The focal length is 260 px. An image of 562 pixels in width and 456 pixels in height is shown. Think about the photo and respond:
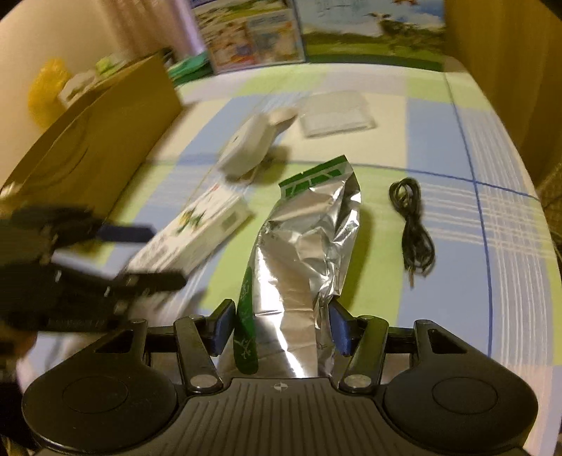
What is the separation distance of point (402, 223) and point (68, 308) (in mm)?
250

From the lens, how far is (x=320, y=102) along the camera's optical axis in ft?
1.095

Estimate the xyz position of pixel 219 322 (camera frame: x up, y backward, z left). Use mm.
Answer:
(-33, -104, 25)

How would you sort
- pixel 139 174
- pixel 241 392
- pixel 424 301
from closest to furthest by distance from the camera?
1. pixel 241 392
2. pixel 424 301
3. pixel 139 174

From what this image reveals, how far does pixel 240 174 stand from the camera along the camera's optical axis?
263 millimetres

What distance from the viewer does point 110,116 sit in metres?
0.273

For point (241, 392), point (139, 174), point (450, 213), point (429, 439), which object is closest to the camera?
point (429, 439)

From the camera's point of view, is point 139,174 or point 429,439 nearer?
point 429,439

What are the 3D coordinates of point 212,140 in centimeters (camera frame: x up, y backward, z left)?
(14.1, -33.5, 9.4)

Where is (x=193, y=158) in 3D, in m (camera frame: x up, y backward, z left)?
(0.111, -0.322, 0.115)

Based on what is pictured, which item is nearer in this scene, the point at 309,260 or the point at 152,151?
the point at 309,260

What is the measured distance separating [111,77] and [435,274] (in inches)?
24.03

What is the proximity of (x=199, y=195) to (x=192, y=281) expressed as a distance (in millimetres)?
106

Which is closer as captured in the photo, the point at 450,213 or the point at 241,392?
the point at 241,392

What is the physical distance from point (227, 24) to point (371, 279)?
1.800 ft

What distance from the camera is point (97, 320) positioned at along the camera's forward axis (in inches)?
5.19

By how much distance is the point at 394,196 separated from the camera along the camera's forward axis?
205mm

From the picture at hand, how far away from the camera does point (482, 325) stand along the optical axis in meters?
0.138

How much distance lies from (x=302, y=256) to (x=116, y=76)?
53.2 cm

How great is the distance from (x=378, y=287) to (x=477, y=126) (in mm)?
275

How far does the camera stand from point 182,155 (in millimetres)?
333

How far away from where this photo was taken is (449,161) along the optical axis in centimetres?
22.6

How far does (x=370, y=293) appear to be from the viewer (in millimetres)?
175
